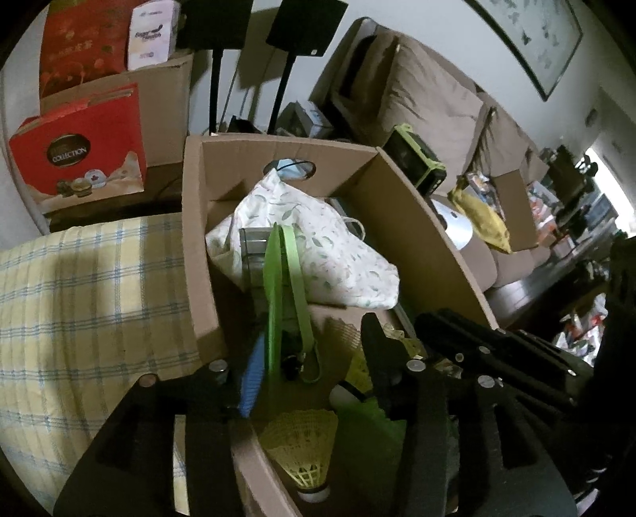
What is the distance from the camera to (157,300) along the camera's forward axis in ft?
0.612

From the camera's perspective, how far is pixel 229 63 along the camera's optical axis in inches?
24.48

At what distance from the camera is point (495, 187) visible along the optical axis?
0.842 metres

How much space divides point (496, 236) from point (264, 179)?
3.222 feet

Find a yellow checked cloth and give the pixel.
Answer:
[92,302]

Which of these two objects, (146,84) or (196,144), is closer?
(196,144)

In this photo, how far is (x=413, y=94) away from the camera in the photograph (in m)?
0.609

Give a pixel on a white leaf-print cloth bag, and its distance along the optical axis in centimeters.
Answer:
[318, 247], 20.6 centimeters

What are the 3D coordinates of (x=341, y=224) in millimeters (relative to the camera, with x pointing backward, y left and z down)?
(-242, -25, -32)

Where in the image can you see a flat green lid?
(273,302)

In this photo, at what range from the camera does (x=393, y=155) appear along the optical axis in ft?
1.568

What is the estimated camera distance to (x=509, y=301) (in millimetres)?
1359

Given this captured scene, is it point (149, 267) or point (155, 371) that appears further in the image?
point (149, 267)

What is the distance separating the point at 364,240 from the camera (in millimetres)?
304

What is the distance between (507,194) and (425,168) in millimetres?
743

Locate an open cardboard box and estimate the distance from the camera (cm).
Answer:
(195,247), 13.0 cm

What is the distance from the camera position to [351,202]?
0.332 meters

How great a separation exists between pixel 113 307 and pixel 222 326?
4.37 inches

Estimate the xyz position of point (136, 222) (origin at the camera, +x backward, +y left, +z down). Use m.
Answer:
(-0.216, 0.198, -0.037)

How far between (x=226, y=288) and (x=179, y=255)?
61 millimetres
